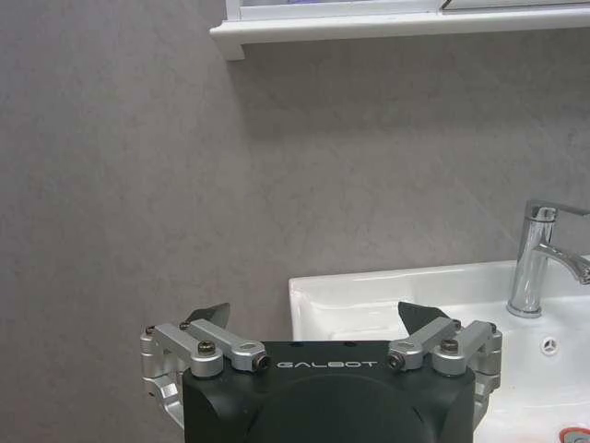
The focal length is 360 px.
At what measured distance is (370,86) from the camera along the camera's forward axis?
1.890 feet

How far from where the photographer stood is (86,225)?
2.005ft

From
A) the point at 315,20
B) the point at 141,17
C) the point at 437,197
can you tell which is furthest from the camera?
the point at 437,197

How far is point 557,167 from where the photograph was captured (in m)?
0.623

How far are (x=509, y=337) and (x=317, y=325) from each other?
0.299 m

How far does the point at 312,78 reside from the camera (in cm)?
57.0

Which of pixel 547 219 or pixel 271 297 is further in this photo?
pixel 271 297

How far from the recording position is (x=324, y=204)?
619 millimetres

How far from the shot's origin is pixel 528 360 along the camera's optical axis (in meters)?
0.557

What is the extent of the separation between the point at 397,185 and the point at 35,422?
812 mm

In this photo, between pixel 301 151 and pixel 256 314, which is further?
pixel 256 314

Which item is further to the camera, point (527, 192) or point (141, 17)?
point (527, 192)

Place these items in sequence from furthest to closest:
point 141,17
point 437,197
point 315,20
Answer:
point 437,197, point 141,17, point 315,20

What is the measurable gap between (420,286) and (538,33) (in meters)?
0.446

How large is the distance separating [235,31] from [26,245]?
503 mm

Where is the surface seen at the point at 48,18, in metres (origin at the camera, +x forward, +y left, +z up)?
(0.537, 0.369, 0.308)

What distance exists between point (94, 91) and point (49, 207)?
20.6 centimetres

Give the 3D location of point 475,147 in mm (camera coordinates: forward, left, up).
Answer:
(608, -301, 132)

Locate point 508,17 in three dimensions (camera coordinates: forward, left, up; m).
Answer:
(0.454, -0.267, 0.262)

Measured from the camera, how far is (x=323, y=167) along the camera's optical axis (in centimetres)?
60.4

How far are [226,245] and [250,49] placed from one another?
0.318m

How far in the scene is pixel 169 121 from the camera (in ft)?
1.895

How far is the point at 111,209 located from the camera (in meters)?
0.607
